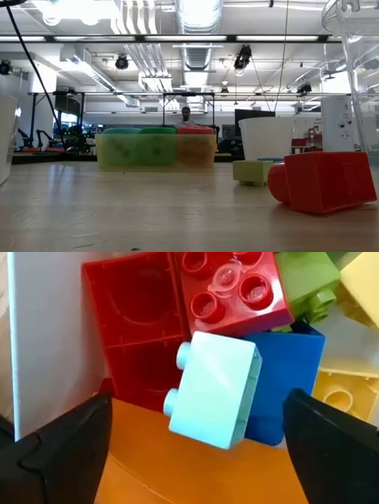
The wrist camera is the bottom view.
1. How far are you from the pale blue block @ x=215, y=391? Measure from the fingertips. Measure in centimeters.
1.8 centimetres.
